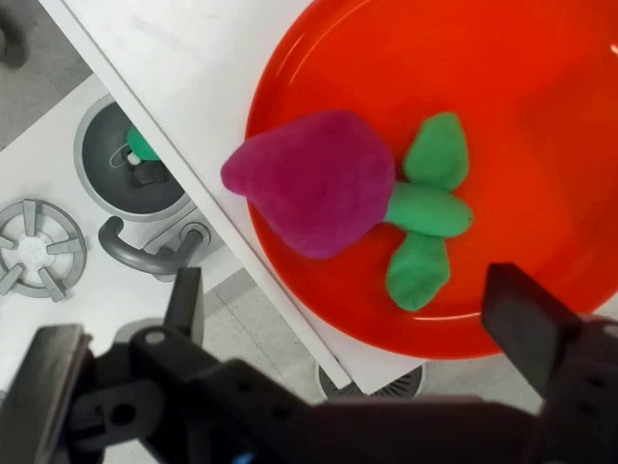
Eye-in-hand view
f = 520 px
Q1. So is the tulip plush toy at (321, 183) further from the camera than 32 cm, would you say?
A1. No.

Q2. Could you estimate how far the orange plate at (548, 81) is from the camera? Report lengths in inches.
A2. About 9.5 in.

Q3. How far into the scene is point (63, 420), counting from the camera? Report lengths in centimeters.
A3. About 8.5 cm.

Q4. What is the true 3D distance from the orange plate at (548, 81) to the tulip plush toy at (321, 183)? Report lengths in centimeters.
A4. About 11.4 cm.

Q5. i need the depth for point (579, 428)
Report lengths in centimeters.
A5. About 8.4 cm.

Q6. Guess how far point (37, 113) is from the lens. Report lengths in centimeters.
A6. About 103.5 cm.

